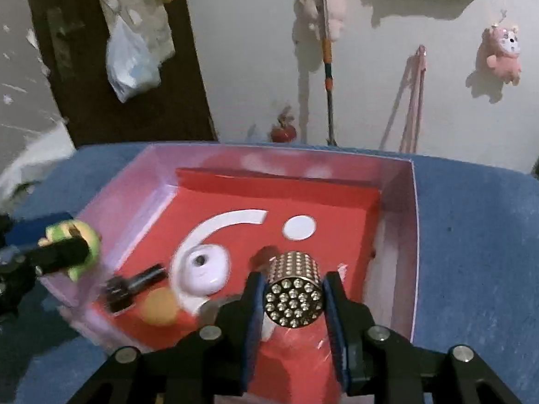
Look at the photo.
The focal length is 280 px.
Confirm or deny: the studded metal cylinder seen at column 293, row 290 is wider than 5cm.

no

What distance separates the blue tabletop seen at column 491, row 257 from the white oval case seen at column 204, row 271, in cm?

about 27.7cm

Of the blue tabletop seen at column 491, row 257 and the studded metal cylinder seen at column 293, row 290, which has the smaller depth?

the studded metal cylinder

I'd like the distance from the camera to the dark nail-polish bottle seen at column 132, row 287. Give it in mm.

about 232mm

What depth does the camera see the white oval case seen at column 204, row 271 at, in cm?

about 23.2cm

